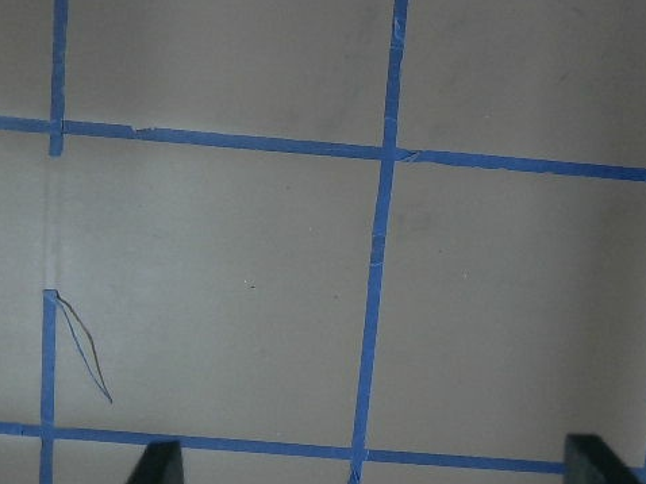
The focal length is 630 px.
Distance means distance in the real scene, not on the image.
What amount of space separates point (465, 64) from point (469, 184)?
0.089 m

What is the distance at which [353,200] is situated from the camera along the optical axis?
1.560 feet

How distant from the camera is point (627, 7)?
0.454 meters

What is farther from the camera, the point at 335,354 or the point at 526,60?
the point at 335,354

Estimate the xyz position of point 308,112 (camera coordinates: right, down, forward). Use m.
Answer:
(-0.010, -0.096, 0.464)

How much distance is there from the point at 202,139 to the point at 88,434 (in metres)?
0.252

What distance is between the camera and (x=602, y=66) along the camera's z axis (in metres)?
0.461

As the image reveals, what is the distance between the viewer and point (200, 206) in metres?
0.474

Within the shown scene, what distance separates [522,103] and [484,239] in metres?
0.106

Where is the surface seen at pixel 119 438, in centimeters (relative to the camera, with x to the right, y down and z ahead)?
(-16.2, 15.7, 50.5)

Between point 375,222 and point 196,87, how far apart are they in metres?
0.166

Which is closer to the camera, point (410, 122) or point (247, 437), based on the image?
point (410, 122)

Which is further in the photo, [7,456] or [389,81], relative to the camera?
[7,456]

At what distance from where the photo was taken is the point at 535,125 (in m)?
0.468

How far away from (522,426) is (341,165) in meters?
0.255

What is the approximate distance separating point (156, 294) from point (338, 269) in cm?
14.2

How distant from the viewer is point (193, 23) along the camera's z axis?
0.451 meters

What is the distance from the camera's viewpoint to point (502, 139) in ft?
1.540

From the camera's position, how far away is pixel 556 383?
1.652 ft

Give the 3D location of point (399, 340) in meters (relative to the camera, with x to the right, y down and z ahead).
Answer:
(0.060, 0.077, 0.495)

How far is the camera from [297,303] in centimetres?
48.8
